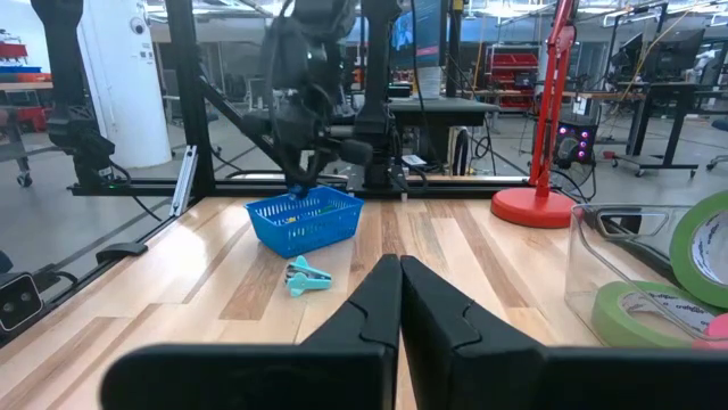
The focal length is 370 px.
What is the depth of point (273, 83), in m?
0.43
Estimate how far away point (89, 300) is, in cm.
41.7
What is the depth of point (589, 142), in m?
3.64
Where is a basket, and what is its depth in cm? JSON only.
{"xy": [299, 226], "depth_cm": 49.8}
